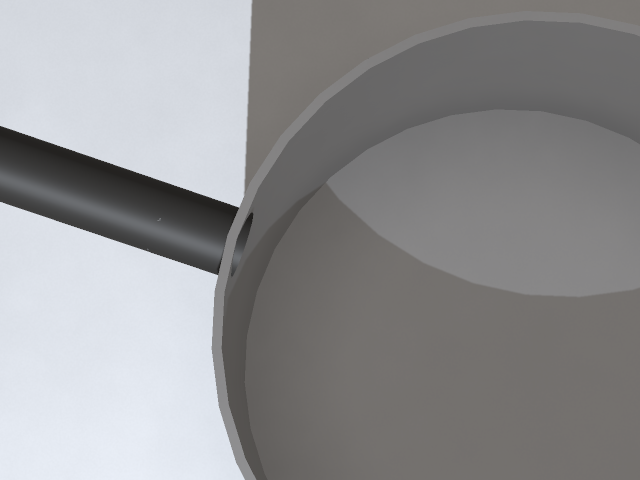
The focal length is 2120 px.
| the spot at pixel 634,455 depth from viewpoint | 0.74 m |
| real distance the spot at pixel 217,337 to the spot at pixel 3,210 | 0.15 m |
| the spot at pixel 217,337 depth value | 0.64 m |
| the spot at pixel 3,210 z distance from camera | 0.76 m |
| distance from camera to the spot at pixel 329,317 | 0.75 m |
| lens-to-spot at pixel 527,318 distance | 0.75 m |
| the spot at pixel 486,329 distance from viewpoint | 0.75 m |
